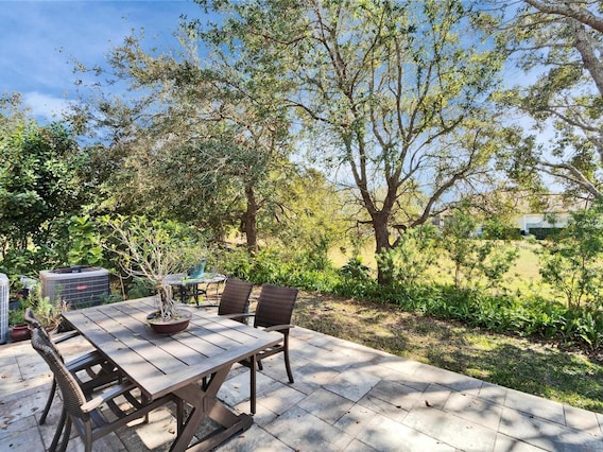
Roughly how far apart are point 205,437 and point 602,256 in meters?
5.04

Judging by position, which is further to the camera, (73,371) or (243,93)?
(243,93)

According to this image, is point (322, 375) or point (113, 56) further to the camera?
point (113, 56)

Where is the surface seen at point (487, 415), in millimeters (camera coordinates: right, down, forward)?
(1492, 1523, 2457)

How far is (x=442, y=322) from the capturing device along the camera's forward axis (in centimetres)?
478

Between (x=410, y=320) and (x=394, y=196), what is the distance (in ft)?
8.41

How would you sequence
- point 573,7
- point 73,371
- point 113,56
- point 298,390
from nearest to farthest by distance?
1. point 73,371
2. point 298,390
3. point 573,7
4. point 113,56

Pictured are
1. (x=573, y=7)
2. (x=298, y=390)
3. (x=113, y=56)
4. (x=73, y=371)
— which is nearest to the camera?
(x=73, y=371)

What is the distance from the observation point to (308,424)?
2.25 metres

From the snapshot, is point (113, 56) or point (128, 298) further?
point (113, 56)

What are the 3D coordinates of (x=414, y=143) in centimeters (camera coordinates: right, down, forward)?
(223, -163, 601)

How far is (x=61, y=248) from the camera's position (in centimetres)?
511

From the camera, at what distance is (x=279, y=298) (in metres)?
2.91

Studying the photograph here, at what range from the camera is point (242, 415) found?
7.24 ft

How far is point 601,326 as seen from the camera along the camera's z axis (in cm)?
389

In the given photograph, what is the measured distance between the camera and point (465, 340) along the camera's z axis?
13.4 feet

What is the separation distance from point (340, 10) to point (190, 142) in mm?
3723

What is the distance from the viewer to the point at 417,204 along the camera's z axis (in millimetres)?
6791

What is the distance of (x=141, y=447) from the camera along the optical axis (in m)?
1.97

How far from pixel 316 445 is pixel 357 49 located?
20.2 ft

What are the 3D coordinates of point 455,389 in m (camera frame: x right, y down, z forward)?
(1.43, 1.52, 2.82)

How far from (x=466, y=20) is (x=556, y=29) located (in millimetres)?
2227

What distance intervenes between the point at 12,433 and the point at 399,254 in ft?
17.3
